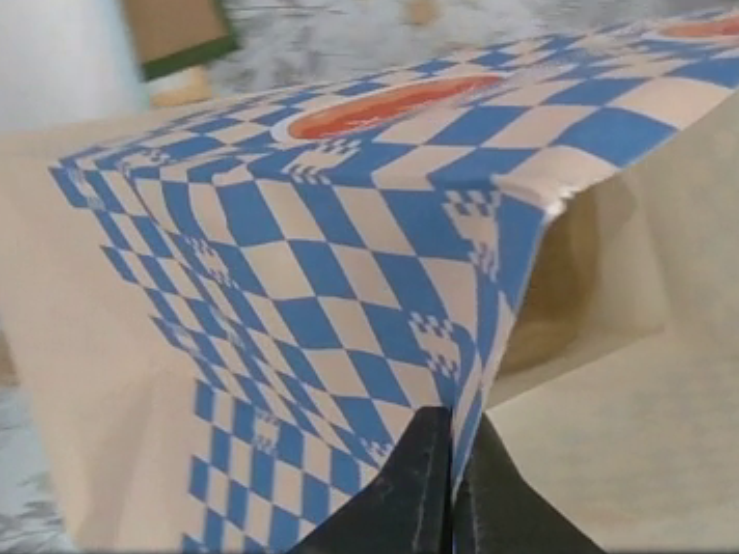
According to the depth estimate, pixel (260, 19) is 499 mm from the camera.
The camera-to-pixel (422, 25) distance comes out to 504 mm.
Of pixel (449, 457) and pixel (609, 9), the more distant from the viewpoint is pixel (609, 9).
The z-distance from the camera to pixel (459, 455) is 116 mm.
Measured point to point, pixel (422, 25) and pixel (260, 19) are 89 mm apart.
